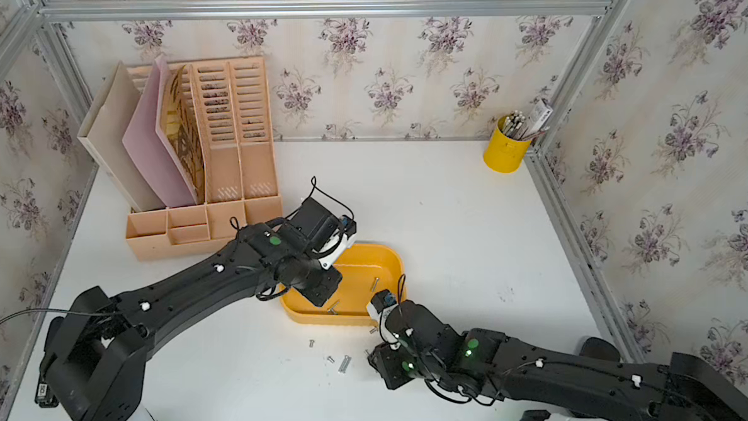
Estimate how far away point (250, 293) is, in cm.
57.2
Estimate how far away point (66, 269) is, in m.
0.994
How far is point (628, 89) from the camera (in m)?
0.969
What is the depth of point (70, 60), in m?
1.056
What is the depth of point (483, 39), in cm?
106.8
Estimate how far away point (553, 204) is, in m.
1.137
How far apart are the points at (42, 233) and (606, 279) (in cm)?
125.4
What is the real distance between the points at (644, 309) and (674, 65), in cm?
47.6
